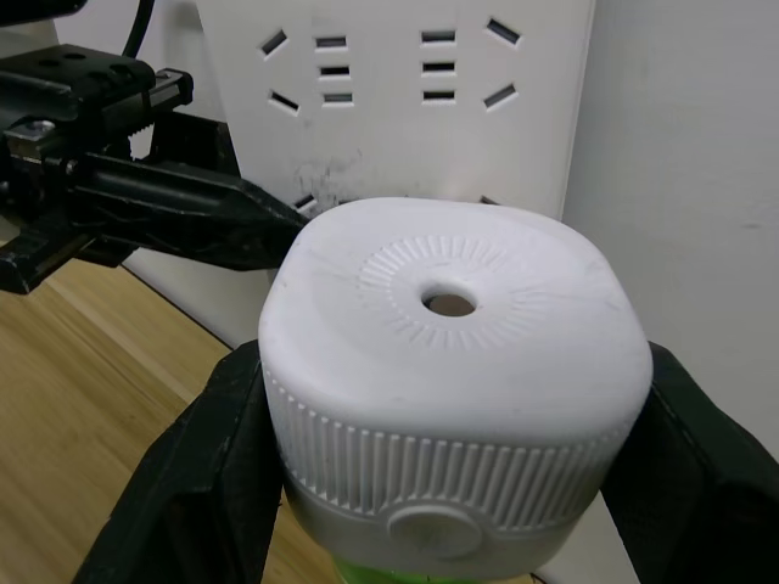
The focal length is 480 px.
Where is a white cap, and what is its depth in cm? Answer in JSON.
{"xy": [450, 444], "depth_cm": 5.9}
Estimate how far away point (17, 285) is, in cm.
11.6
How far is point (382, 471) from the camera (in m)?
0.06
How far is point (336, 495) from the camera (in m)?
0.07
